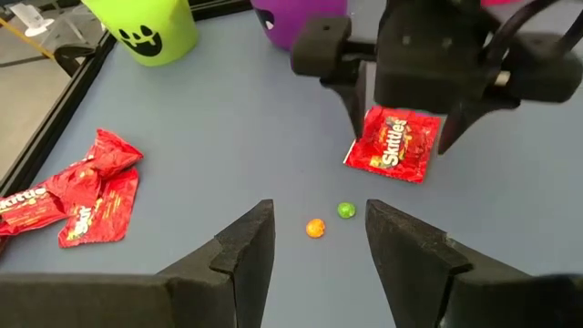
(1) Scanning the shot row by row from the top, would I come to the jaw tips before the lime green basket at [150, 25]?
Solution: No
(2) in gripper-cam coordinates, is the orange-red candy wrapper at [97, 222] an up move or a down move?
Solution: Down
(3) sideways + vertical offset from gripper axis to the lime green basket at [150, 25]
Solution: Left: 8.3 inches / up: 4.0 inches
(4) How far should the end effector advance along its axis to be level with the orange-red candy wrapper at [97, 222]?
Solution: 6.4 inches
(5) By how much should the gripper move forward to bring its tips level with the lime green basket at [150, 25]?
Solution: 14.0 inches
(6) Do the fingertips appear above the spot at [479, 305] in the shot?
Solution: Yes
